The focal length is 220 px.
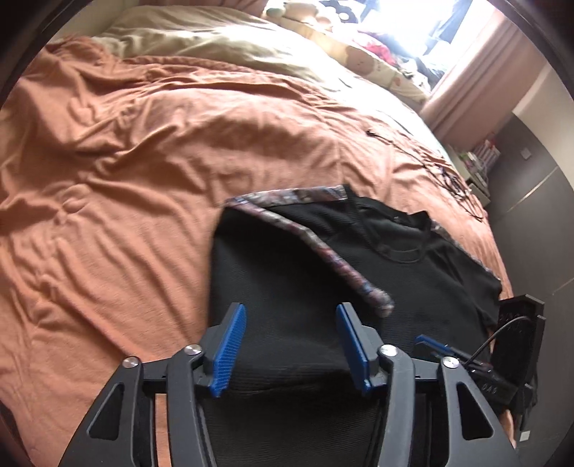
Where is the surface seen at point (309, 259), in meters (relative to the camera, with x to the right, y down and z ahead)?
(0.023, 0.012, 0.242)

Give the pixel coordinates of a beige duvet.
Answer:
(215, 47)

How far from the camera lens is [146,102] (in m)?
0.242

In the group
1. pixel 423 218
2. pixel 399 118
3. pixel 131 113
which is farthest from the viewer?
pixel 399 118

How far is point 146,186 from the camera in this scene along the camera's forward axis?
0.740 feet

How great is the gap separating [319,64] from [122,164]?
71.4 centimetres

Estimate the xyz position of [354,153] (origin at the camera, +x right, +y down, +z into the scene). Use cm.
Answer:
(12.3, -17.7, 37.1)

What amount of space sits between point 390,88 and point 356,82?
0.459 m

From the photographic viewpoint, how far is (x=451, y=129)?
1.063m

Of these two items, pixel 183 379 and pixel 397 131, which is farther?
pixel 397 131

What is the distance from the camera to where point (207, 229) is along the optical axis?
0.769ft

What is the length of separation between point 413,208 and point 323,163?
0.208m

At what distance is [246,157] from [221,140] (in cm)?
4.6

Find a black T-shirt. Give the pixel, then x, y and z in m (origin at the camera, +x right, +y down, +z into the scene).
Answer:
[413,287], at (0.190, 0.060, 0.296)

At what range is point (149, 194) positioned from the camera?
0.221m

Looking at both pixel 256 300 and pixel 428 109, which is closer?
pixel 256 300

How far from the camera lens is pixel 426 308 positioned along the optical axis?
0.947 ft

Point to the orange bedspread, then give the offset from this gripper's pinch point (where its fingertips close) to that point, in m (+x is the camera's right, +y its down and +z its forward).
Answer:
[144, 162], offset (-0.190, -0.148, 0.098)

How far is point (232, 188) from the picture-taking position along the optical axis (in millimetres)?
269

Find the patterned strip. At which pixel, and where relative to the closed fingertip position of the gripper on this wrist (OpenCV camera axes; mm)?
(341,269), offset (57, -12, 101)

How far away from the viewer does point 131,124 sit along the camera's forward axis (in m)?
0.227

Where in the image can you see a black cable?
(448, 176)
